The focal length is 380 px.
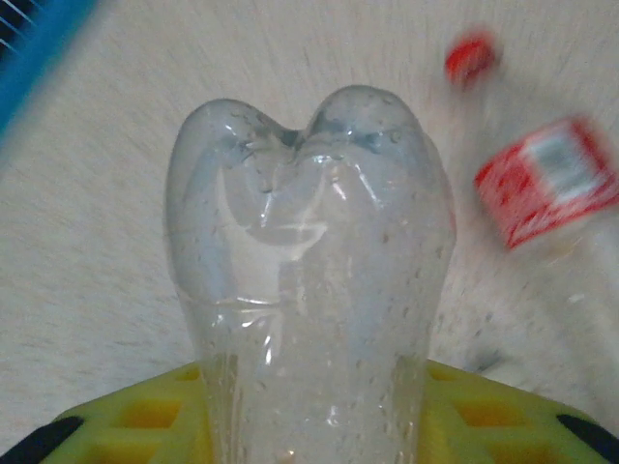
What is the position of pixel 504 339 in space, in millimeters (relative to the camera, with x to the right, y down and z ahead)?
(111, 60, 216)

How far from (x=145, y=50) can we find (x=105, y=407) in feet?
1.191

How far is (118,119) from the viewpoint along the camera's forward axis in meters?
0.333

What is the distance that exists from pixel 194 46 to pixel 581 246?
0.332 m

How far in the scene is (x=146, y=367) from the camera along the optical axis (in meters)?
0.268

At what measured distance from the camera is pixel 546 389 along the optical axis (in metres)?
0.205

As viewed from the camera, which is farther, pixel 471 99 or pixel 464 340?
pixel 471 99

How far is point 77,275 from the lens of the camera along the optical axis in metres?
0.303

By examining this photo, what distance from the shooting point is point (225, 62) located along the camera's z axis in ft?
1.044

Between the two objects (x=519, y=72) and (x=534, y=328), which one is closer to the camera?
(x=534, y=328)

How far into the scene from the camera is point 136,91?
0.336 m

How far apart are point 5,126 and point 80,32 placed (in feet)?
0.407

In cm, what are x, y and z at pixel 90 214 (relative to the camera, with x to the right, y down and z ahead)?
(-18.5, -1.8, 31.5)

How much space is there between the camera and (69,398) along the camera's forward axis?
0.910 feet

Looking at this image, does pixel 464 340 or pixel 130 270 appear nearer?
pixel 464 340

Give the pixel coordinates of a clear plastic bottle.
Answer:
(309, 261)

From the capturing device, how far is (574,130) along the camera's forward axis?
177 millimetres

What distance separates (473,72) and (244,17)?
0.204 meters
